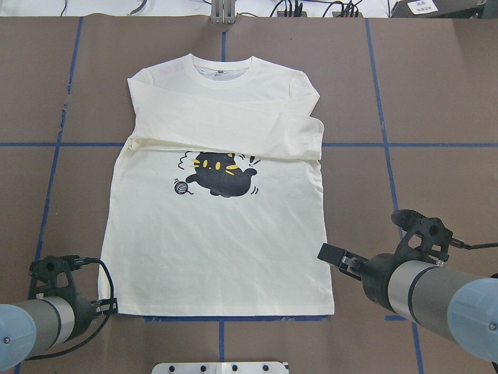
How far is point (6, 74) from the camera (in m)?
0.972
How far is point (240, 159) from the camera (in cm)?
88.7
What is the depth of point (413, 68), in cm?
98.3
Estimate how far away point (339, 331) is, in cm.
75.3
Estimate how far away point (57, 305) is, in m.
0.539
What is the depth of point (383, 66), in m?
0.985
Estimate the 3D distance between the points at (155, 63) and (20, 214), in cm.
50.0
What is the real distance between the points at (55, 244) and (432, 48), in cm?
109.0
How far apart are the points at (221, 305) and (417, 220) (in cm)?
43.5
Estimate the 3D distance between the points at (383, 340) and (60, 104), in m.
0.927
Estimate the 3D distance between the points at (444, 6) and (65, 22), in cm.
112.5
